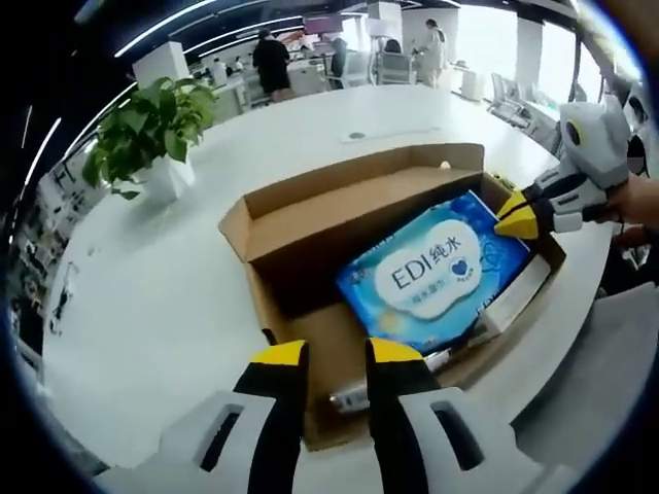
The estimated depth of the white table near column 185, row 278 from the camera is 275 millimeters.
A straight line from the white table near column 185, row 278 to the blue wipes pack near column 438, row 270 would be 340 millimeters long.
From the lens, the blue wipes pack near column 438, row 270 is about 182 millimeters away.
The distance between the lens and the spot at column 498, row 307 is 146 millimeters.
The nearer to the camera, of the spot at column 357, row 393 and the open shoe box near column 309, row 221, is the spot at column 357, row 393.
The distance separating the open shoe box near column 309, row 221 and the spot at column 471, row 263 is roughly 161 millimeters.
The distance from the camera to the spot at column 212, row 141 is 628 millimeters.
